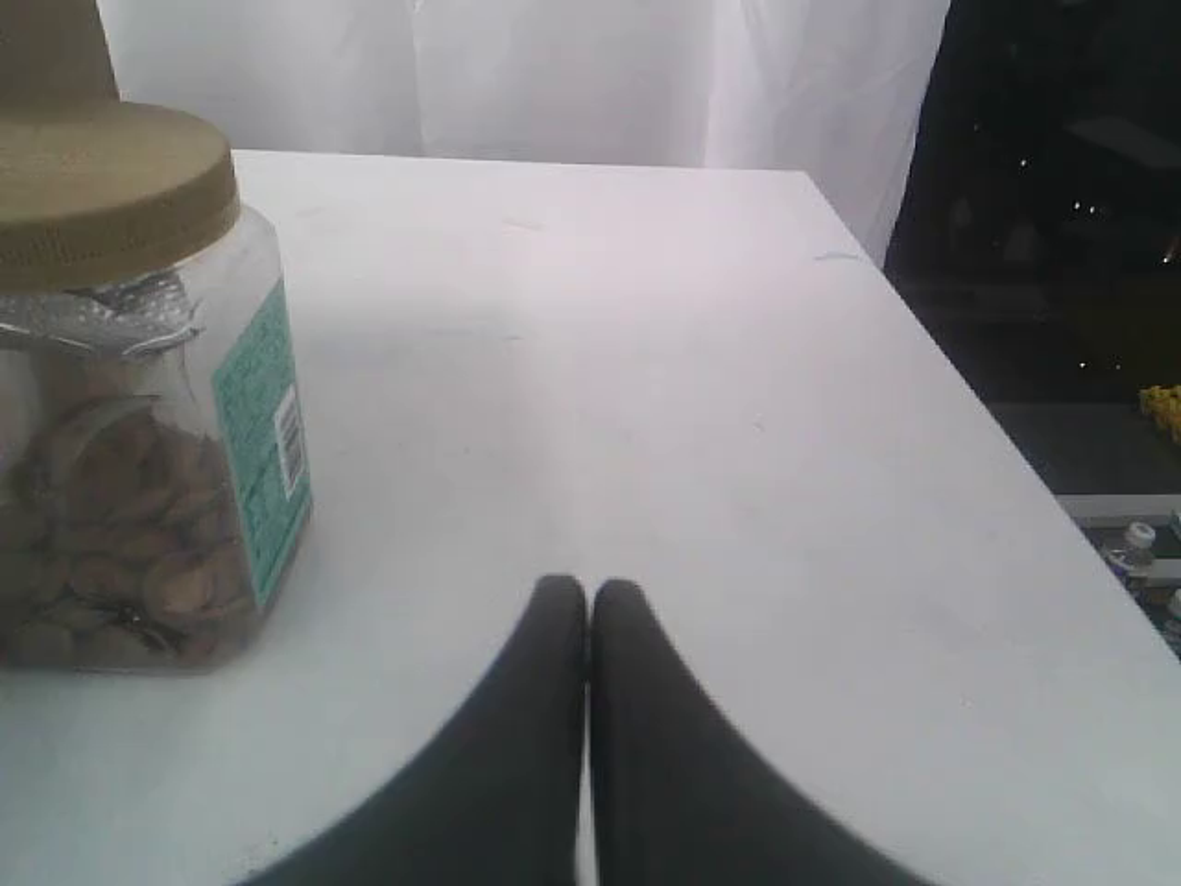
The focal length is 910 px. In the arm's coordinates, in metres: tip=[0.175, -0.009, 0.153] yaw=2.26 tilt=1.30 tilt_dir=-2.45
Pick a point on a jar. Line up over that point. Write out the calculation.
Jar: pixel (130, 370)
Where the gripper would land: below the picture
Error right in the picture ≈ -0.118 m
Error up in the picture ≈ 0.124 m
Picture right, in the arm's axes = (cos(yaw), sin(yaw)) = (cos(2.26), sin(2.26)) = (-0.636, 0.772)
Picture up, in the arm's axes = (-sin(yaw), cos(yaw)) = (-0.772, -0.636)
Move = error right × picture right + error up × picture up = -0.118 × (-0.636, 0.772) + 0.124 × (-0.772, -0.636) = (-0.021, -0.170) m
New position = tip + move = (0.175, -0.009) + (-0.021, -0.170) = (0.154, -0.179) m
Length of the move = √((-0.021)² + (-0.170)²) = 0.171 m
Lined up already (within 0.02 m)? 0.171 ≥ 0.02, so no
